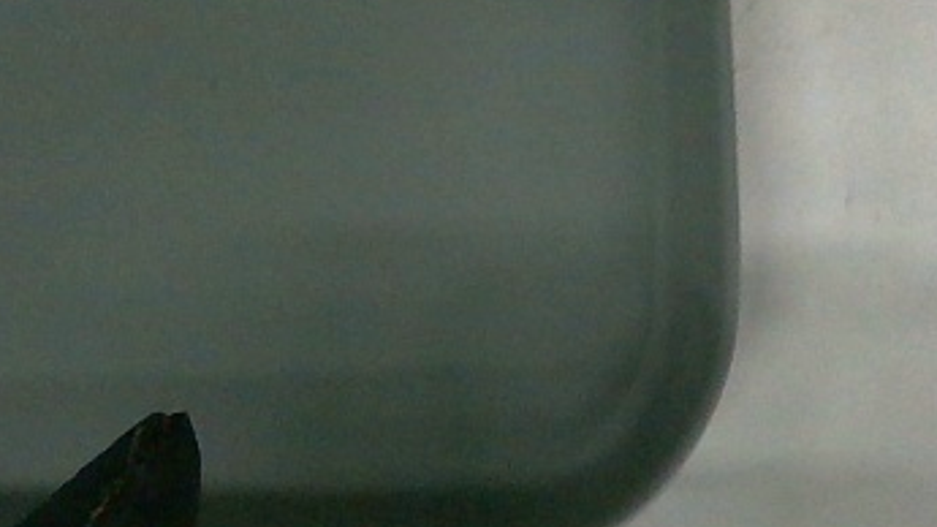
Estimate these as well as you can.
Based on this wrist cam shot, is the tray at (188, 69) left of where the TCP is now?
yes

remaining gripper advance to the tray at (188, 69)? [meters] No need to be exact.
around 0.07 meters

